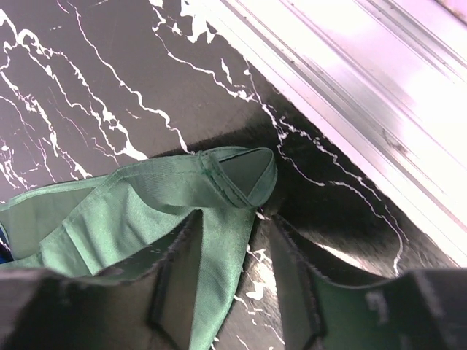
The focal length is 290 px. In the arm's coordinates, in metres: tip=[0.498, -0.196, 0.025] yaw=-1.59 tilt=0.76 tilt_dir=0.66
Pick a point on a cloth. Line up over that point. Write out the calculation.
Cloth: pixel (74, 229)
Going straight down, the gripper lands at: (238, 211)
Error right in the picture ≈ -0.176 m
Error up in the picture ≈ -0.058 m
Picture right, in the arm's axes = (cos(yaw), sin(yaw)) = (cos(-1.59), sin(-1.59)) = (-0.019, -1.000)
Picture up, in the arm's axes = (-sin(yaw), cos(yaw)) = (1.000, -0.019)
Move = error right * picture right + error up * picture up = -0.176 * (-0.019, -1.000) + (-0.058) * (1.000, -0.019) = (-0.055, 0.177) m
Target = tip + move = (0.498, -0.196) + (-0.055, 0.177) = (0.443, -0.019) m
Length of the move = sqrt((-0.055)^2 + 0.177^2) = 0.185 m
Lined up before moving (within 0.02 m)? 0.185 >= 0.02, so no
